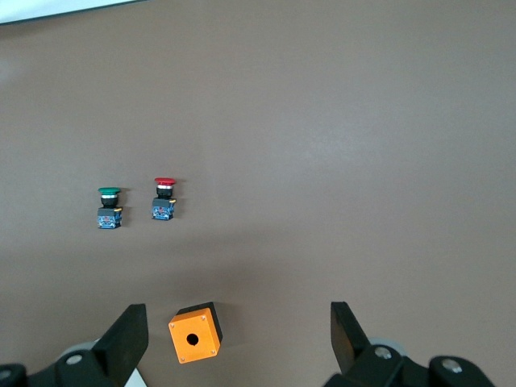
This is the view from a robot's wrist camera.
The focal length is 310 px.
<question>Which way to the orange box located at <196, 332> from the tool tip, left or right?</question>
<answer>Left.</answer>
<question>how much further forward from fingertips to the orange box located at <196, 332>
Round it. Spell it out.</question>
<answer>Thirty-seven centimetres.</answer>
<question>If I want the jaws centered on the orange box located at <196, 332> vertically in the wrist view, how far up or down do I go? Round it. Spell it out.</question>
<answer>Twenty-three centimetres down.</answer>
